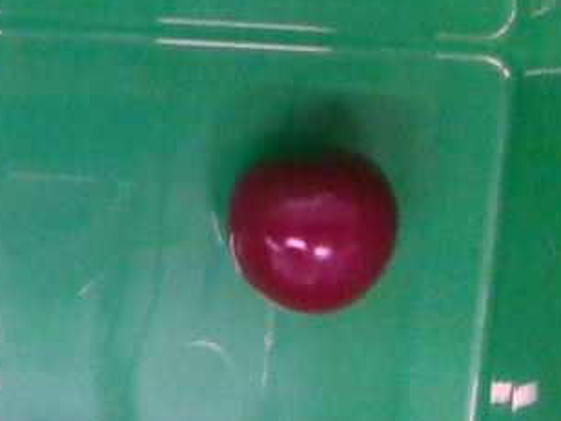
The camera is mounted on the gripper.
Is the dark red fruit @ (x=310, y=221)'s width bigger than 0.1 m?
nope

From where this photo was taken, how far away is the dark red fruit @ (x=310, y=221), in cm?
approx. 33.0 cm

